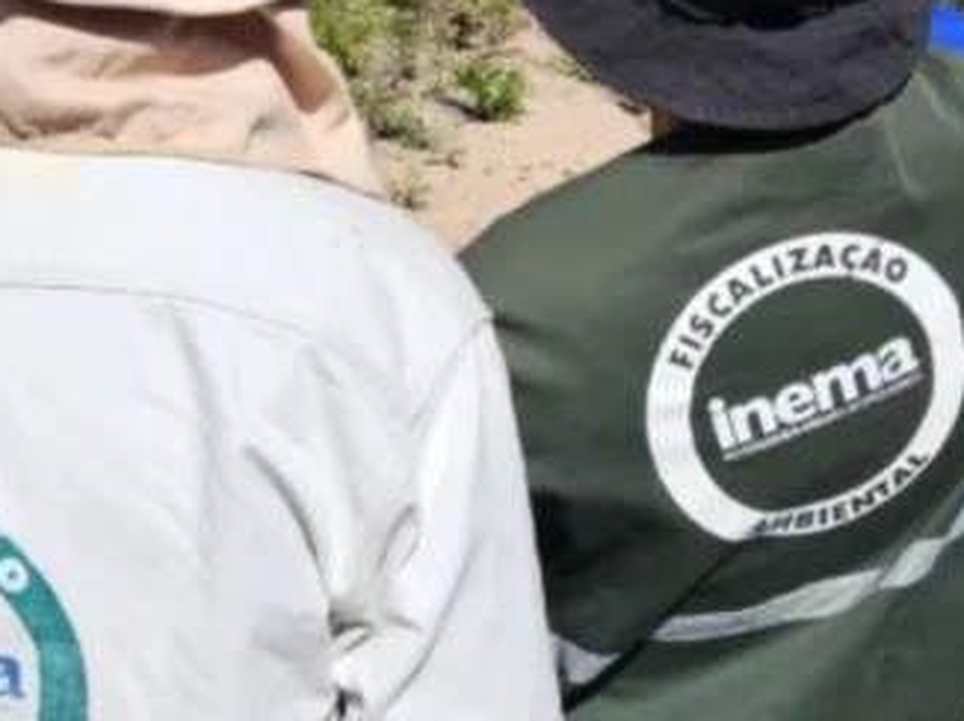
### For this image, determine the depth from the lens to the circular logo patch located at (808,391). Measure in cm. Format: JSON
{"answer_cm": 210.9}

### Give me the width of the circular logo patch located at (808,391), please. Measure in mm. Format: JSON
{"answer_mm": 212}

